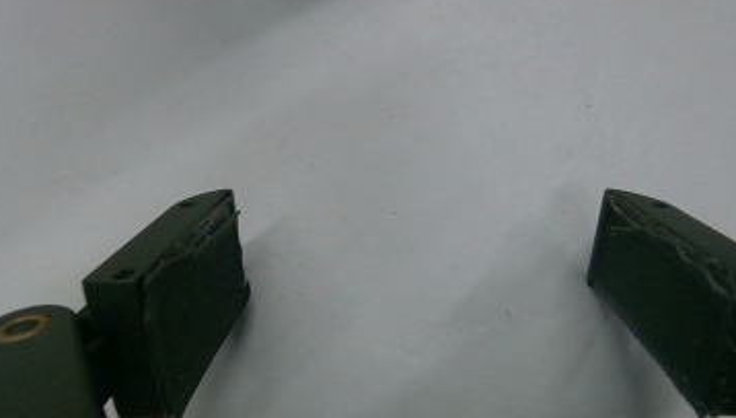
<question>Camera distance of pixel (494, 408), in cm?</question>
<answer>About 9 cm from the camera.</answer>
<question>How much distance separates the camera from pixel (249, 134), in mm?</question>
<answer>Somewhere near 123 mm.</answer>
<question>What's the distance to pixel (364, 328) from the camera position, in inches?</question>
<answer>Estimated at 4 in.</answer>
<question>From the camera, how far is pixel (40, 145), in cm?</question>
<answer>It's roughly 12 cm from the lens.</answer>
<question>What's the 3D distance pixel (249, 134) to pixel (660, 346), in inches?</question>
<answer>Close to 4 in.</answer>
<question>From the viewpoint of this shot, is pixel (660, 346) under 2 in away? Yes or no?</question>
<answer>no</answer>
